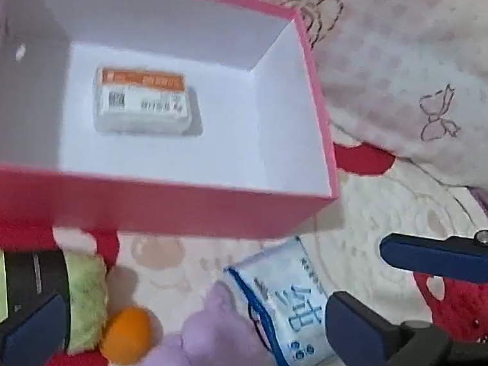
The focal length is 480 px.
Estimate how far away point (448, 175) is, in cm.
54.0
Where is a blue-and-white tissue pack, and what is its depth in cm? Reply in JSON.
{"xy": [286, 311], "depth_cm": 40.4}
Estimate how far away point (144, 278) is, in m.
0.396
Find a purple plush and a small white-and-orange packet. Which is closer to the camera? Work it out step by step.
Purple plush: at (203, 361), depth ≈ 35.0 cm
Small white-and-orange packet: at (148, 101), depth ≈ 43.4 cm
Depths: 35.0 < 43.4
Closer: purple plush
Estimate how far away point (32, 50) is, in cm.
45.1
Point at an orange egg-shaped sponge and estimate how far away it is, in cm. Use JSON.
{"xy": [127, 335], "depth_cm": 34.5}
